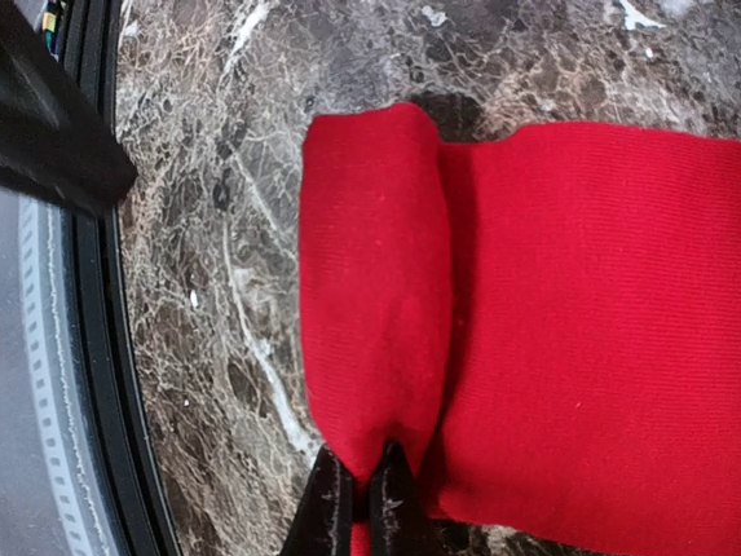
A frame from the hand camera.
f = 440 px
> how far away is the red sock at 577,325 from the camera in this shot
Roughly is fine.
roughly 71 mm
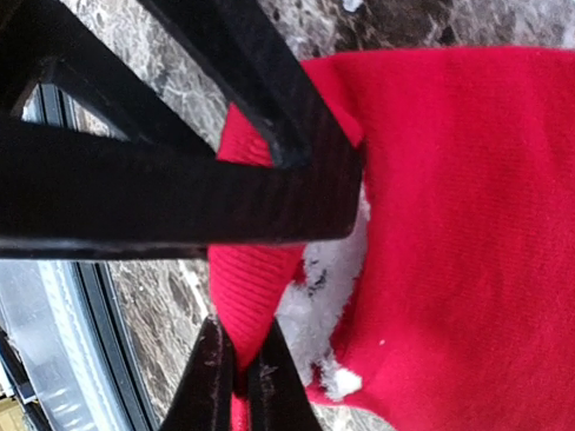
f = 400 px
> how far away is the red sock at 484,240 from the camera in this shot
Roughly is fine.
roughly 63 mm
